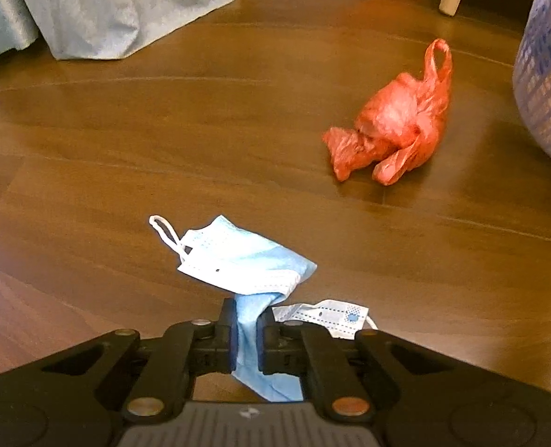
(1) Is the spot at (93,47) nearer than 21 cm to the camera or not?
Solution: no
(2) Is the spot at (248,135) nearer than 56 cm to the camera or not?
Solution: yes
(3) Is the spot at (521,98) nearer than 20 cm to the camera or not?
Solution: no
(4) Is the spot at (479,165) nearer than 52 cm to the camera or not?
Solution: yes
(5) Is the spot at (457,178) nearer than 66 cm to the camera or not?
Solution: yes
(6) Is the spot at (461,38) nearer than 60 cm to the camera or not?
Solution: yes
